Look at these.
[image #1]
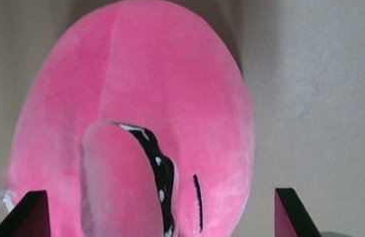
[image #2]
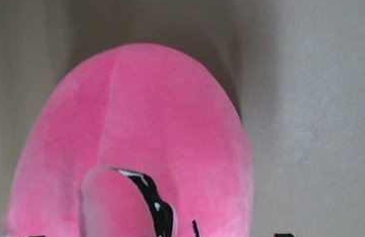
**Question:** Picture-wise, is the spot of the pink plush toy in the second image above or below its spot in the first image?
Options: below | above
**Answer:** below

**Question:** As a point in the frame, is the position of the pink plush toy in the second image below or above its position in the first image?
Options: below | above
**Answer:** below

